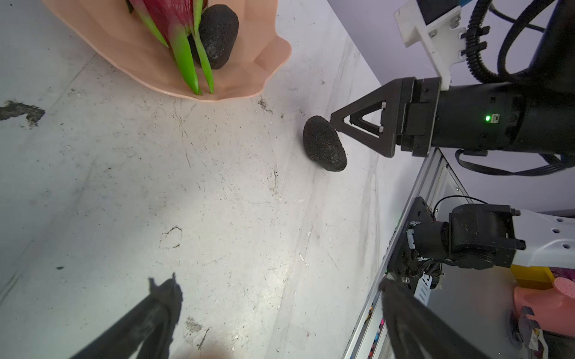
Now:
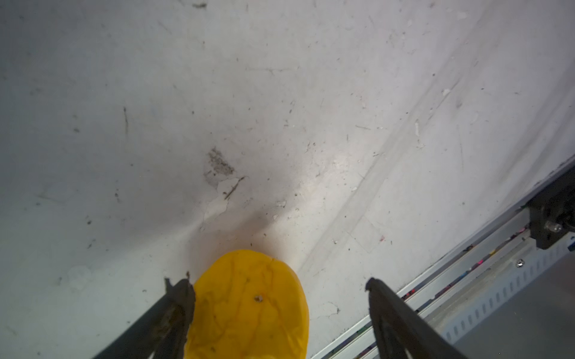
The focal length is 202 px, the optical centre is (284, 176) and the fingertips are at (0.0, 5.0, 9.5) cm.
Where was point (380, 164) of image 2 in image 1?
[288, 285]
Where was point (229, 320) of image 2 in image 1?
out of view
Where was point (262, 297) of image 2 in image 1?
out of view
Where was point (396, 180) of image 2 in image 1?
[302, 290]
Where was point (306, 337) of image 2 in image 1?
out of view
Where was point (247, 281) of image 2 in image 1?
out of view
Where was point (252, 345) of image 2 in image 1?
out of view
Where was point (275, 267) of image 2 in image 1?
out of view
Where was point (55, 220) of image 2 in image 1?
out of view
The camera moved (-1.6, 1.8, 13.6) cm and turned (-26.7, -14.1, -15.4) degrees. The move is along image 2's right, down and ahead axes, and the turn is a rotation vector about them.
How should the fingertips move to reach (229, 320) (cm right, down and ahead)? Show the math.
Same point in image 1: out of view, so can't triangulate
Depth ≈ 9.0 cm
Right of the camera ≈ -2.4 cm
Down from the camera ≈ 6.0 cm
Offset = (right, down, depth) - fingertips = (-2.4, 6.0, 9.0) - (0.0, 5.0, 9.5) = (-2.4, 1.0, -0.5) cm
If I closed now, would that point be between the fingertips? maybe
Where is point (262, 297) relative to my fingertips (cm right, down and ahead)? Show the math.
Same point in image 1: out of view, so can't triangulate
Depth ≈ 9.8 cm
Right of the camera ≈ -1.1 cm
Down from the camera ≈ 5.5 cm
Offset = (right, down, depth) - fingertips = (-1.1, 5.5, 9.8) - (0.0, 5.0, 9.5) = (-1.1, 0.5, 0.3) cm
If I closed now, would that point be between the fingertips? yes
